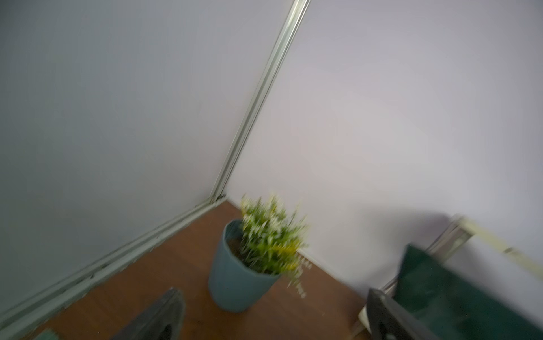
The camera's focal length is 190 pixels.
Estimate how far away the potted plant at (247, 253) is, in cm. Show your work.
Actual size ≈ 14.2 cm
Edge pixels: (215, 254), (297, 253)
Apparent size = √((297 − 215)² + (254 − 253)²) = 82 px
Distance from the camera = focal length × actual size / apparent size = 190 × 14.2 / 82 = 32.9 cm
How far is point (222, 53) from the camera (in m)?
0.35
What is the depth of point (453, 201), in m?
0.49
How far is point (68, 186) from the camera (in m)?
0.23
